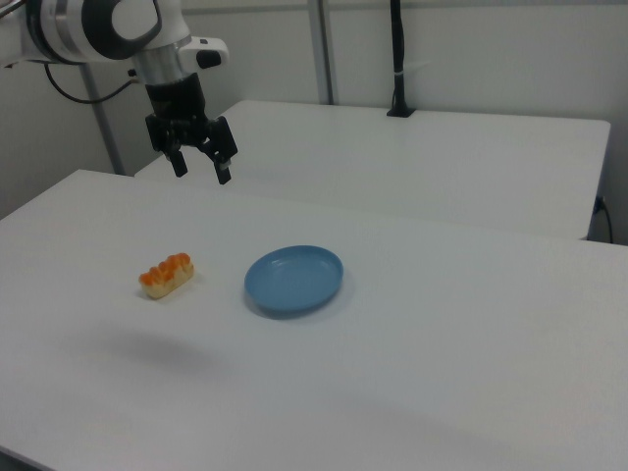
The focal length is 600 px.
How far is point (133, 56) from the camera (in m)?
0.796
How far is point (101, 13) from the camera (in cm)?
67.9
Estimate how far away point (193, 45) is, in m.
0.804
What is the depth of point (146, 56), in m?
0.787
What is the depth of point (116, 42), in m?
0.699
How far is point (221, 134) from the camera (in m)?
0.851
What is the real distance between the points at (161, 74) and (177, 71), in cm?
2.1
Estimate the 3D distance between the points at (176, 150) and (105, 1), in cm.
29.2
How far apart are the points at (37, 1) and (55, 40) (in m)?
0.051
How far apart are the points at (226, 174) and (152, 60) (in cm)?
19.3
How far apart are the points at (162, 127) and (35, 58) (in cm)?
20.9
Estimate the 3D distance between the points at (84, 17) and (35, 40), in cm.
9.7
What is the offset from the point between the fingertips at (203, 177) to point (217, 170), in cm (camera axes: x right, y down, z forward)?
2.9, -0.6, -4.5
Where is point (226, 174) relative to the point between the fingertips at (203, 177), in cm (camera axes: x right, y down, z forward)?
4.2, 0.0, -4.2
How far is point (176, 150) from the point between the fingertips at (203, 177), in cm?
6.1
